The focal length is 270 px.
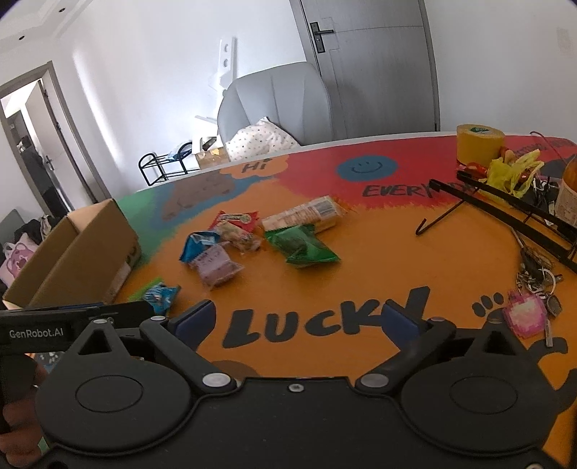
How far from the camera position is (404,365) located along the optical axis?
0.061 meters

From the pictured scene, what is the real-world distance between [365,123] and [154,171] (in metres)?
2.052

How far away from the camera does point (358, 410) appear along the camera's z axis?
47 millimetres

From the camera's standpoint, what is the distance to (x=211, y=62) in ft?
5.449

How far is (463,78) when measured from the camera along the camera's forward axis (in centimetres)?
103.3

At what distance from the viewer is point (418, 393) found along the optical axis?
0.160 feet

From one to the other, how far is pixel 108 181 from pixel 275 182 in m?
2.971

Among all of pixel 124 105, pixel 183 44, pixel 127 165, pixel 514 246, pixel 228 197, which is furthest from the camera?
pixel 127 165

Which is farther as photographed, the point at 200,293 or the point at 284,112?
the point at 284,112

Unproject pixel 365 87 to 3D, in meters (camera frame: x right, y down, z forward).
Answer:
(0.489, -1.061, 1.653)

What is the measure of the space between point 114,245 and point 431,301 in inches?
14.97

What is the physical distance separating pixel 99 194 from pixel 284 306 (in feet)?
10.522

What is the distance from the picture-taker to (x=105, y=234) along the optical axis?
29.5 centimetres

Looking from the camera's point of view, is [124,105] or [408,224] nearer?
[408,224]

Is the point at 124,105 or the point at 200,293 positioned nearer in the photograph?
the point at 200,293

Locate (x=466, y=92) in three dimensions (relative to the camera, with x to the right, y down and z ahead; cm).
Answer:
(89.4, -76.5, 105.2)

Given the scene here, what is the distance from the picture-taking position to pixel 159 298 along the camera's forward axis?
0.250m

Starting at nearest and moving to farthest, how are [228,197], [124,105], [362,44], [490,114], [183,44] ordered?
[228,197]
[490,114]
[362,44]
[183,44]
[124,105]

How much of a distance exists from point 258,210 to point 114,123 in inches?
107.44

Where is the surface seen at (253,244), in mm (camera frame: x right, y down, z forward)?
(-49, 8, 307)

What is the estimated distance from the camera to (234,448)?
36 mm

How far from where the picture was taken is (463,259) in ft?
0.728

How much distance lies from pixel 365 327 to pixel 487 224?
0.185 meters
